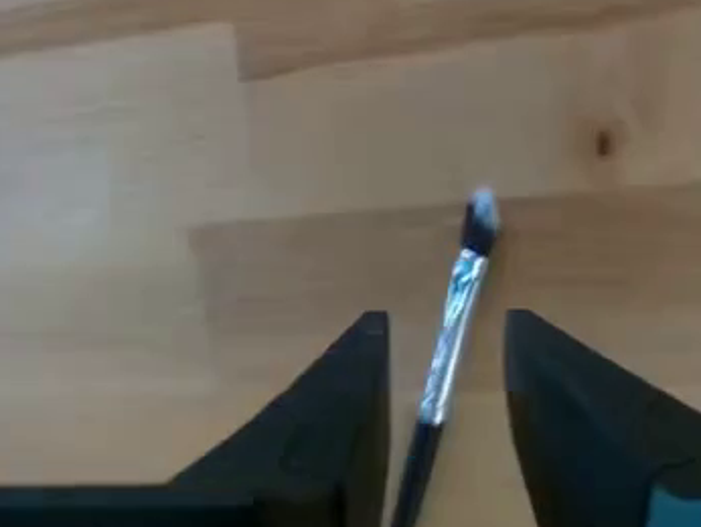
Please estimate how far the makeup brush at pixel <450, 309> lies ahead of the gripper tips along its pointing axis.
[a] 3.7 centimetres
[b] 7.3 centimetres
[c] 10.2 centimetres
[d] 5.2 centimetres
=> a
